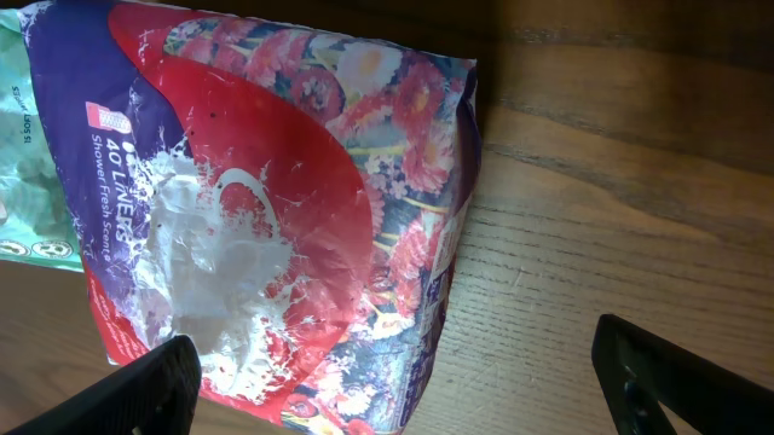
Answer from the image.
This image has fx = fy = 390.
Q: How far must I push the gripper forward so the fingertips line up with the teal packet?
1: 0.8 inches
2: 1.5 inches
3: 5.6 inches
4: 2.9 inches
A: 4
Q: Is the teal packet sitting left or right of the fingertips?
1: left
2: right
A: 1
